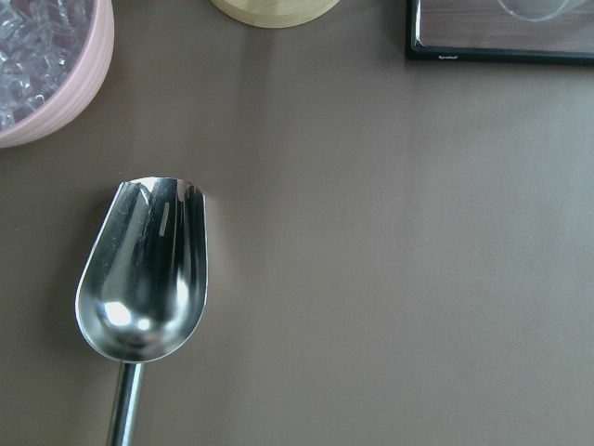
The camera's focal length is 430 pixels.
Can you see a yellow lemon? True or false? False.
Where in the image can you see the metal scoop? (144,269)
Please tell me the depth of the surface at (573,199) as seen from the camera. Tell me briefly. The camera is separated from the surface at (573,199) by 14.7 inches.
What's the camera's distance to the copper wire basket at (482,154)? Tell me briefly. The camera can't see the copper wire basket from here.
